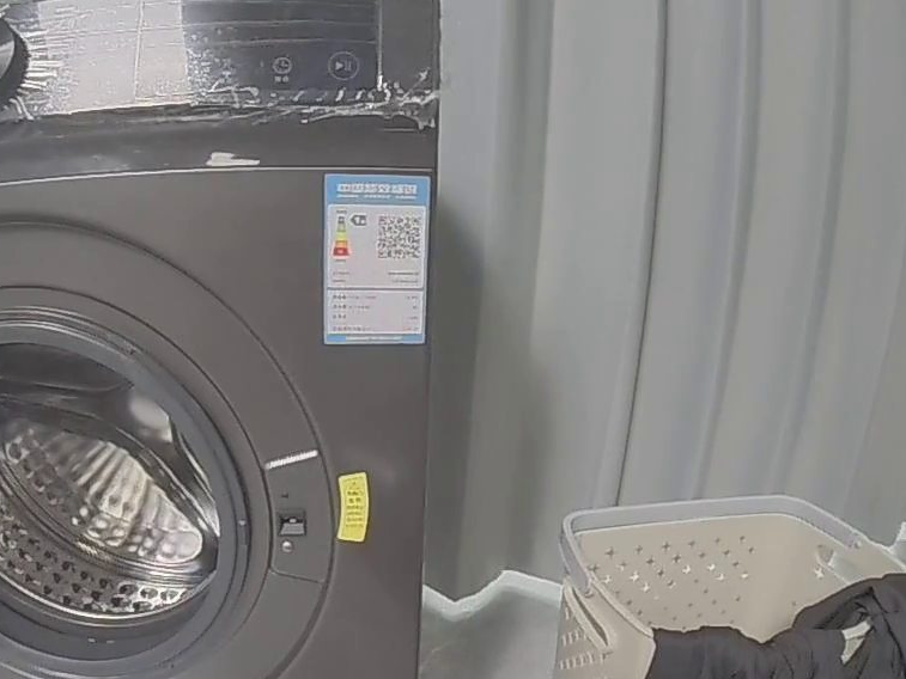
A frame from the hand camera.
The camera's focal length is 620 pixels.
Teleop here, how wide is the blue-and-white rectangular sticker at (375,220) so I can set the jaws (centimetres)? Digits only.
6.7

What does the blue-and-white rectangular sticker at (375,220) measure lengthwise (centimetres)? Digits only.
10.9

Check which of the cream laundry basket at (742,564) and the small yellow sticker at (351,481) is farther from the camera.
cream laundry basket

